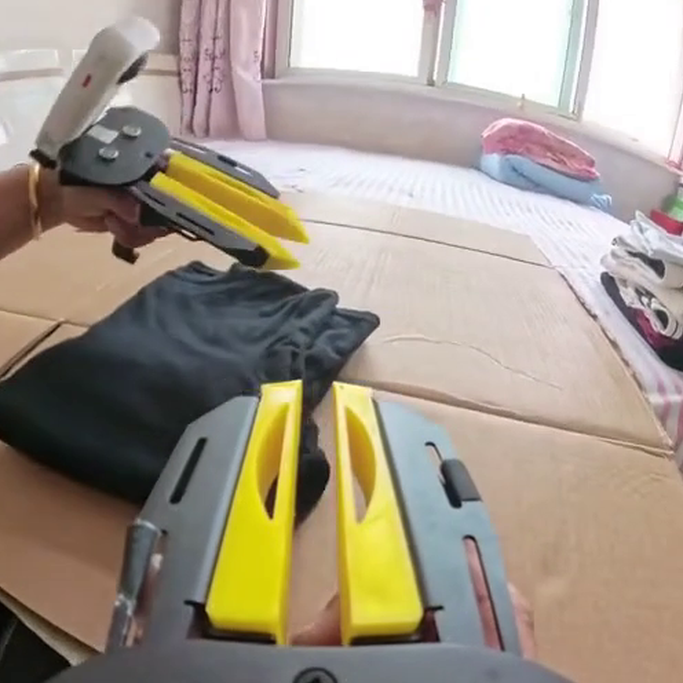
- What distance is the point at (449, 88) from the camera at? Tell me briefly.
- Around 286 cm.
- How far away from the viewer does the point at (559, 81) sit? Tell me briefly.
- 259 cm, roughly.
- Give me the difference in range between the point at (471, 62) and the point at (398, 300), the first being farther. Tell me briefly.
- Depth difference is 207 cm.
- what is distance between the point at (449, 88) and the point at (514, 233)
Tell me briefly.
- 248 cm or so.
